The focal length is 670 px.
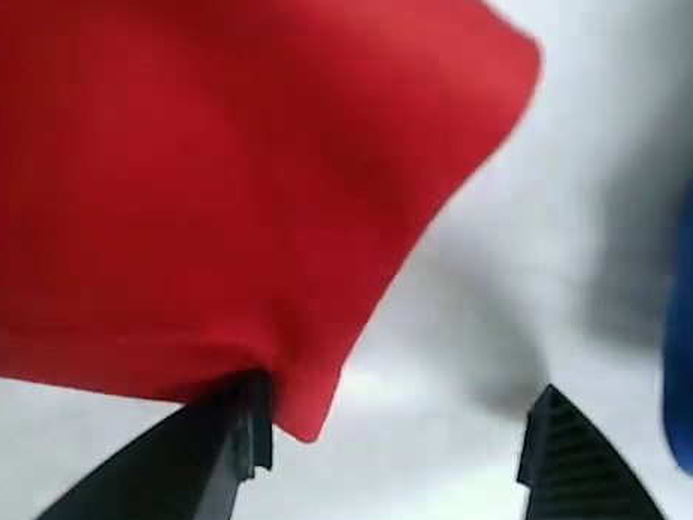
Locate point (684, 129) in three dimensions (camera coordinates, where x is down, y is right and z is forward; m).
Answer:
(-0.019, 0.049, 0.102)

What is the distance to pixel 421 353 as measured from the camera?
0.381ft

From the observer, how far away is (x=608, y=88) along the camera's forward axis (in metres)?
0.100

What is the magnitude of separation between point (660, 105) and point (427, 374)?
5.5 centimetres

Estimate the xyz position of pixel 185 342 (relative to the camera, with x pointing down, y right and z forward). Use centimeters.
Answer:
(1.4, -2.8, 11.5)

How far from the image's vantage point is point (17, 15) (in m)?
0.094

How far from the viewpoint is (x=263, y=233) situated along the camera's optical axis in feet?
0.353

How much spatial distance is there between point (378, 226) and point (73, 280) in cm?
5.0

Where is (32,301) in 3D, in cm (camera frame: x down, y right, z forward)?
(0.7, -5.2, 11.0)

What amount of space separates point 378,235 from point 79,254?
4.8 centimetres

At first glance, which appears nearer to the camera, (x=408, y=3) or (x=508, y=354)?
(x=408, y=3)

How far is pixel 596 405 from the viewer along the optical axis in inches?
4.75

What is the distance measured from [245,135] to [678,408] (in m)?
0.075

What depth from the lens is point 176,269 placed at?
10.9cm

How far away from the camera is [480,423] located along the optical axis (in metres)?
0.122

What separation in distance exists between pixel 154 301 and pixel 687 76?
0.285ft

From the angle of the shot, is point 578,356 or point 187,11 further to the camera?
point 578,356

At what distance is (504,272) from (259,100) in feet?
0.155

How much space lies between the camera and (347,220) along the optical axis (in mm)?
107

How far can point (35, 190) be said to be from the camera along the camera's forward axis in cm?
10.3
